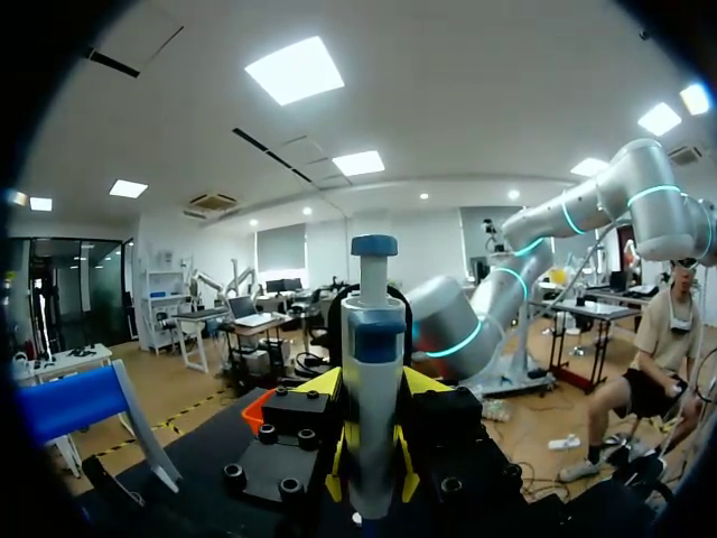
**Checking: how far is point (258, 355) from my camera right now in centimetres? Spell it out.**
Two hundred thirty-seven centimetres.

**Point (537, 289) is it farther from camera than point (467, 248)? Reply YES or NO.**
NO.

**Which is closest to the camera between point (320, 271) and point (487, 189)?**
Point (487, 189).

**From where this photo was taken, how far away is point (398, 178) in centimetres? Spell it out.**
Three hundred fifty centimetres.

